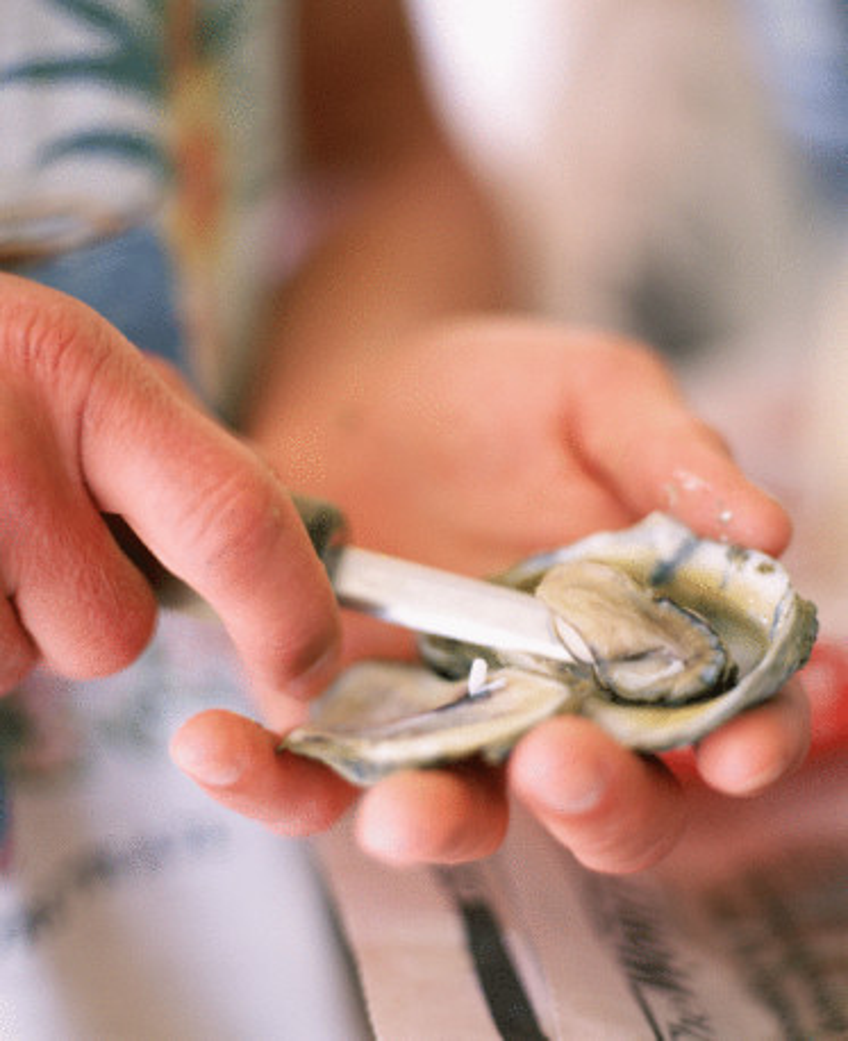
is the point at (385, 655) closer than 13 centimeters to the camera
no
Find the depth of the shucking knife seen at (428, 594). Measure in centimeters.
approx. 26.8 centimeters
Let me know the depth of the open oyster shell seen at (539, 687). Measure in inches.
approx. 10.3 inches
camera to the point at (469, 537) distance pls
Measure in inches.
approx. 12.8 inches
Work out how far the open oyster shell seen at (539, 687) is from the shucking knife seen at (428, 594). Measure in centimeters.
approx. 2.4 centimeters
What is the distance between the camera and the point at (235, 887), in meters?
approx. 0.300 meters
